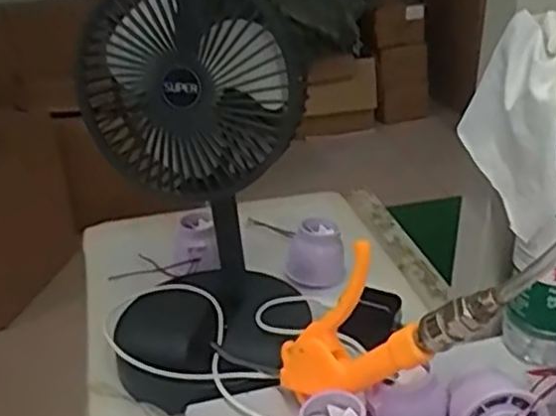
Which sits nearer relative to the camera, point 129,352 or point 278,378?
point 278,378

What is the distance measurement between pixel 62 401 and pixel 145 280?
1058mm

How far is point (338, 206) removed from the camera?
0.86m

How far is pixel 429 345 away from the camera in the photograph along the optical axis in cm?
41.9

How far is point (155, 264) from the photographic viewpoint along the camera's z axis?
0.71 m

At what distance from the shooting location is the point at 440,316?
408 mm

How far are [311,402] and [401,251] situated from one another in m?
0.34

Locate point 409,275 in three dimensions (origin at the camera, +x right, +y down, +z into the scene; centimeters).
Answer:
(13.1, 6.7, 72.7)

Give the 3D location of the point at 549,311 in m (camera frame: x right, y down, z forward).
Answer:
(0.190, 0.072, 0.513)

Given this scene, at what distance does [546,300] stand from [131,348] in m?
0.32

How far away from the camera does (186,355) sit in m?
0.58

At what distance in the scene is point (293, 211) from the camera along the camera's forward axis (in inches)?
33.04

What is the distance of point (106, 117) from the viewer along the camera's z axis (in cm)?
53.8

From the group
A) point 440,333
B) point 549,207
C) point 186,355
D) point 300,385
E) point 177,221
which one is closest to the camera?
point 440,333

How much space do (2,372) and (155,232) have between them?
0.96m

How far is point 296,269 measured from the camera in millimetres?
708

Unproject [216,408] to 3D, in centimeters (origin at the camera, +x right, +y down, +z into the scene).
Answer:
(-4.4, 14.3, 52.4)

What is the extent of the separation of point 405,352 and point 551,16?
0.765 feet

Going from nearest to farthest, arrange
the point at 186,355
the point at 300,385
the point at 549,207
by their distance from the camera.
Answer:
1. the point at 549,207
2. the point at 300,385
3. the point at 186,355

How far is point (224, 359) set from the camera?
0.56 metres

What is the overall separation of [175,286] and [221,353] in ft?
0.34

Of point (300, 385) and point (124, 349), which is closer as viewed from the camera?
point (300, 385)

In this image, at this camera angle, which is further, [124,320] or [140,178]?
[124,320]
